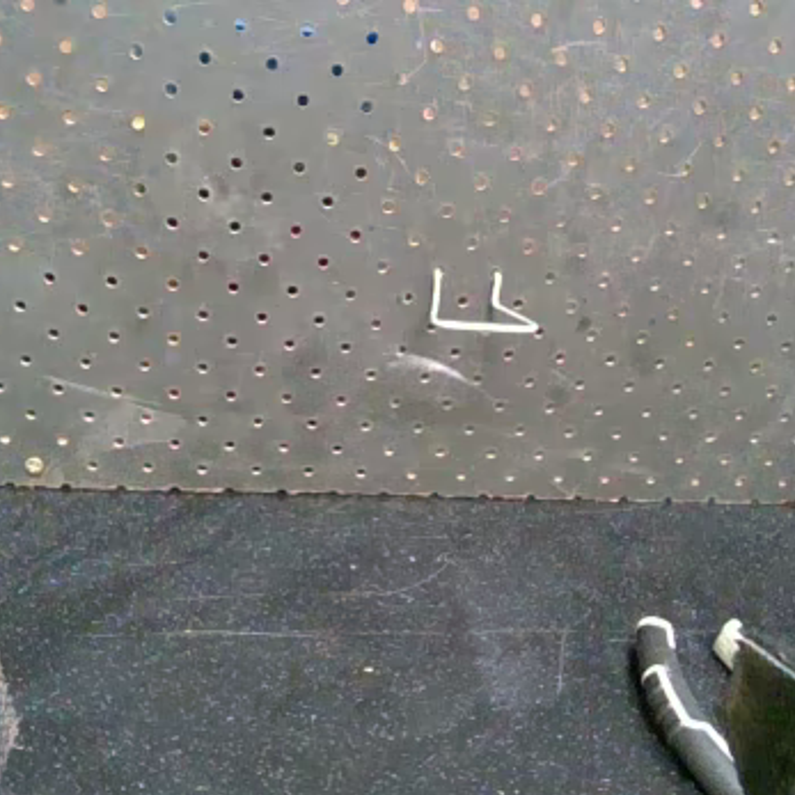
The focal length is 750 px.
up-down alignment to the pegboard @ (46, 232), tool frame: Up 4mm.
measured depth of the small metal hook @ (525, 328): 317mm.
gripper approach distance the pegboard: 231mm.
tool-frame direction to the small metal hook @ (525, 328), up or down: Down.
